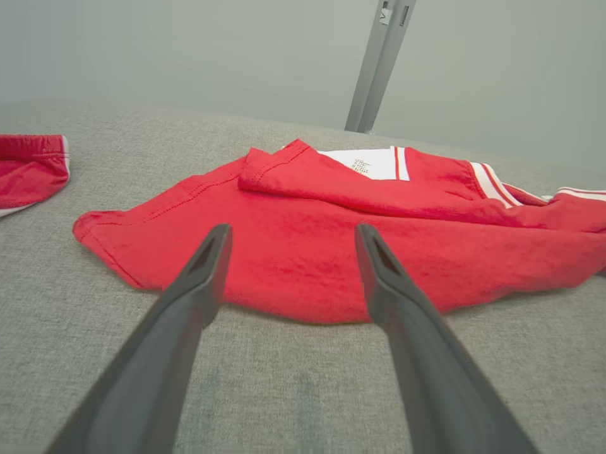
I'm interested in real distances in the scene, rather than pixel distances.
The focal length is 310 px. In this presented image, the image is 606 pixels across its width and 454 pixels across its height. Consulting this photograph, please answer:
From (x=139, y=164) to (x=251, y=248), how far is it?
0.14 m

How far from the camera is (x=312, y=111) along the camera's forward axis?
67.7 cm

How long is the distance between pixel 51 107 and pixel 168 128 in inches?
5.23

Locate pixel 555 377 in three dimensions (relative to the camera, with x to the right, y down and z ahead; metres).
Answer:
(0.147, 0.088, 0.184)

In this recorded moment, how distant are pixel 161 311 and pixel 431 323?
0.06 meters

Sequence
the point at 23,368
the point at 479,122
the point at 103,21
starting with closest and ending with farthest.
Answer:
the point at 23,368, the point at 103,21, the point at 479,122

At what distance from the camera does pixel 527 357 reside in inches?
7.47

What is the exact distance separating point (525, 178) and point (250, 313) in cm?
37.0

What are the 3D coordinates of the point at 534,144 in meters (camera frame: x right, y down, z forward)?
(0.563, -0.201, 0.765)

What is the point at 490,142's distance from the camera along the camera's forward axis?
75.7 cm

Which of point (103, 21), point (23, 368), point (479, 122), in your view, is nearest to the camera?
point (23, 368)

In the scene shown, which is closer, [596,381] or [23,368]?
[23,368]

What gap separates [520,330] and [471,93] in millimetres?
628

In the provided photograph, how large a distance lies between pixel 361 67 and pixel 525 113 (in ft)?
1.32

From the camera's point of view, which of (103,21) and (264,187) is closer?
(264,187)

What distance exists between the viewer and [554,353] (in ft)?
0.64

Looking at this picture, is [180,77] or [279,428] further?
[180,77]

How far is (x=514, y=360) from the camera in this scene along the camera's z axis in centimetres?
18.7

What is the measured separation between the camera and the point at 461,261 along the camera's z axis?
0.20 meters

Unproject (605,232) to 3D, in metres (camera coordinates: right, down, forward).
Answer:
(0.232, 0.005, 0.241)

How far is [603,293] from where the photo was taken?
0.802 feet

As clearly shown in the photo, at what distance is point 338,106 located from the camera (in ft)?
2.23

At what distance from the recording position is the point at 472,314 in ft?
0.67
